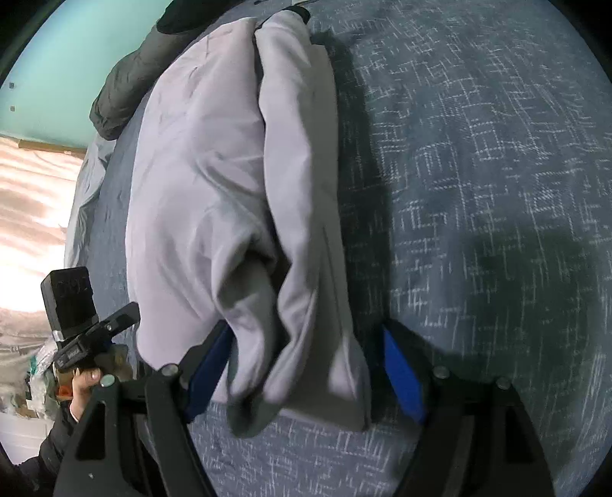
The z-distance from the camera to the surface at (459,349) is 9.0 cm.
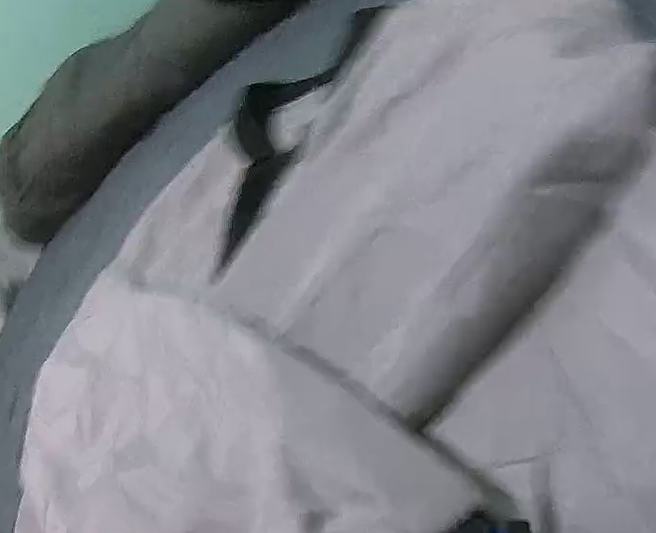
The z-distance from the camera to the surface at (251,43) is 88.3 cm.
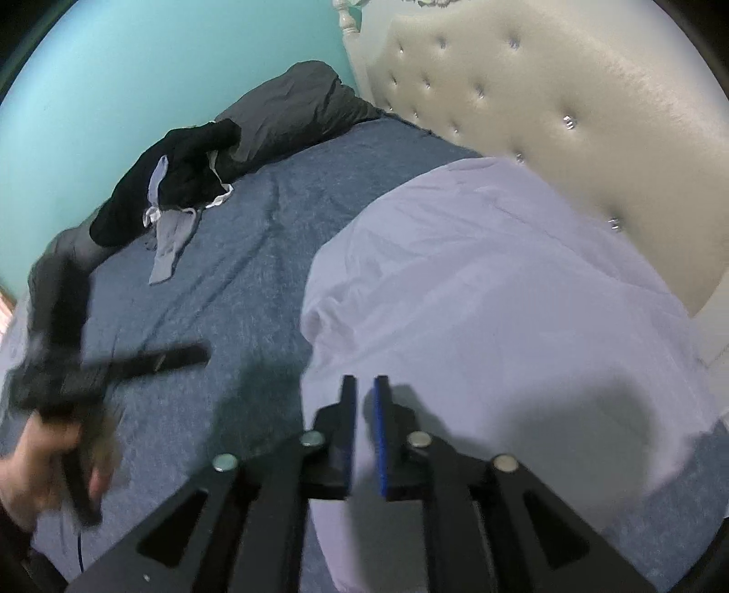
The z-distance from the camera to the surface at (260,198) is 60.0 cm.
